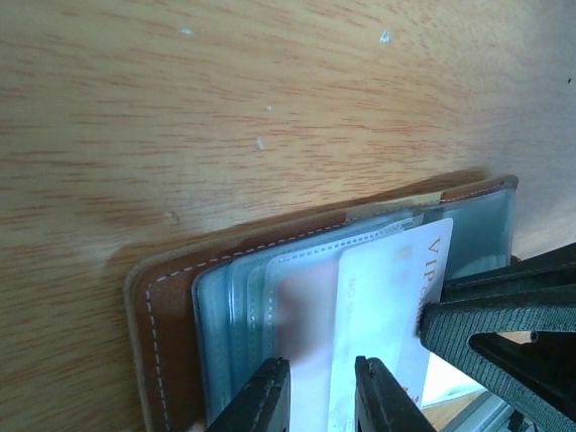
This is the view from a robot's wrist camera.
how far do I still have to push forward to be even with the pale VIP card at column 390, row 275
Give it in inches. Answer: Roughly 1.2in
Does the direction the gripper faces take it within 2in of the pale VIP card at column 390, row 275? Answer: Yes
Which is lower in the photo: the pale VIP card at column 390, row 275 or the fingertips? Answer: The fingertips
